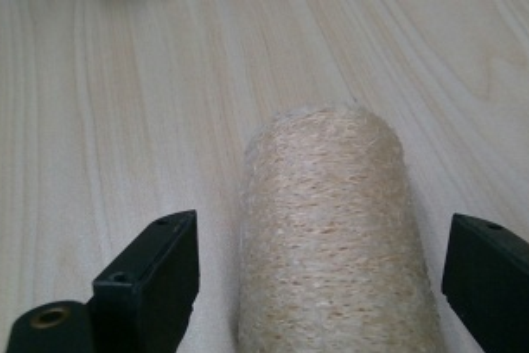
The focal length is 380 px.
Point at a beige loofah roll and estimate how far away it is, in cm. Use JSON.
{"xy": [343, 350], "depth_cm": 6.8}
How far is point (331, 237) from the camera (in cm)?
7.7
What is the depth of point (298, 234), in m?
0.079
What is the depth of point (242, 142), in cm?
14.6
